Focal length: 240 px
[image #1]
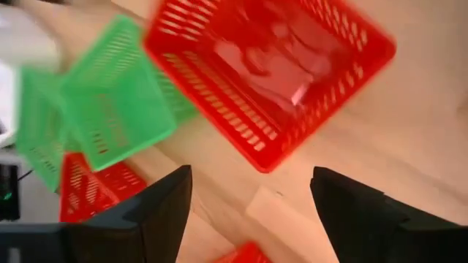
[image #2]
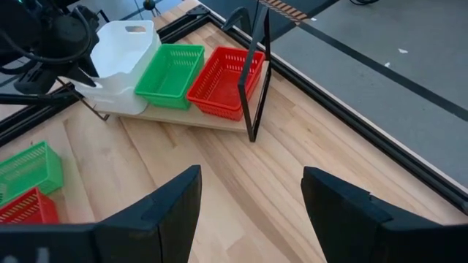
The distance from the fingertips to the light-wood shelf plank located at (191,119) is 16.8 in.
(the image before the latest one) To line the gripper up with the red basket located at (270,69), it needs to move 0.9 in to the right.
